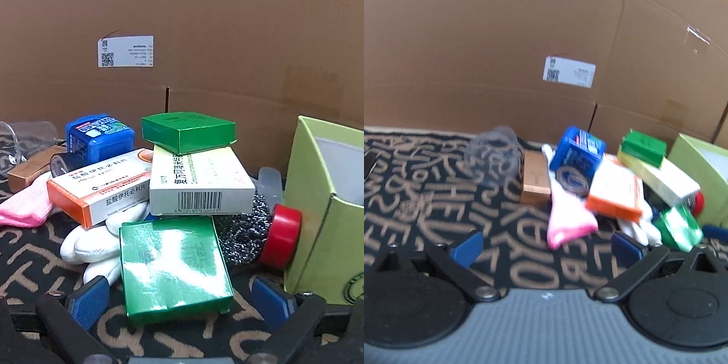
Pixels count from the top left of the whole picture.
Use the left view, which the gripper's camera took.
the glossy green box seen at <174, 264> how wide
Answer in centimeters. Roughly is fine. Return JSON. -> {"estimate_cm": 6}
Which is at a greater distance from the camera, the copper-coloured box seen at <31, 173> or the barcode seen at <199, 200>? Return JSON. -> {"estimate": "copper-coloured box"}
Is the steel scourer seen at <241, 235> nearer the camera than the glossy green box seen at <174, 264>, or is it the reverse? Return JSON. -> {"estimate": "glossy green box"}
